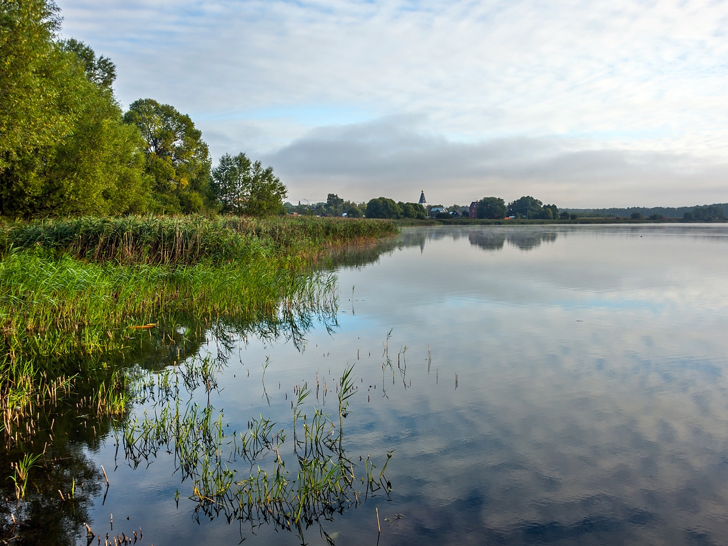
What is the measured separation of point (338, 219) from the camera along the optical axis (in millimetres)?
42201

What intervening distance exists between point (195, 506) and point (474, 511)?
239 cm

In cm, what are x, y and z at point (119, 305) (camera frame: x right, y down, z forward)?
(-528, 71, 1077)

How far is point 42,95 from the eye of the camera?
19.1 metres

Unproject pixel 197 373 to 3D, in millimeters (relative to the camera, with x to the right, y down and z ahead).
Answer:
(-2611, 1575, 7776)

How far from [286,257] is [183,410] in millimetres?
14180

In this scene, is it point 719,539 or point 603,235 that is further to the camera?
point 603,235

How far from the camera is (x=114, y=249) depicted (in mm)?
14748

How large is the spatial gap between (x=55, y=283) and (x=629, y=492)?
10.7 m

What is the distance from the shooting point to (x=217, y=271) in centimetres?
1428

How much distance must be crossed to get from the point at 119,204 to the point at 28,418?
103 ft

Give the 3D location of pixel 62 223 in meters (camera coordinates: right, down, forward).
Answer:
(-9.32, -1.54, 15.49)

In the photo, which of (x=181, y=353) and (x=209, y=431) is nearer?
(x=209, y=431)

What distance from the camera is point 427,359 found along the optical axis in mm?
8519

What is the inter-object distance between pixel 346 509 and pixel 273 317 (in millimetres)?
8265

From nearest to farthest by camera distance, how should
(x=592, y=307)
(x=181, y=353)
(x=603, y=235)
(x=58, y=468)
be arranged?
(x=58, y=468) < (x=181, y=353) < (x=592, y=307) < (x=603, y=235)

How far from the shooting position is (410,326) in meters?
11.1

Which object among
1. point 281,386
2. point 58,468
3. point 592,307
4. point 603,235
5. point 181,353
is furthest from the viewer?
point 603,235

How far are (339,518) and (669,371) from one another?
20.5 ft

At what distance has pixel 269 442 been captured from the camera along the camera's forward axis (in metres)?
5.43

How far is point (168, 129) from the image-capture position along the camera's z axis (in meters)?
53.8

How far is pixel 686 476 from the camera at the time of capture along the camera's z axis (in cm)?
456
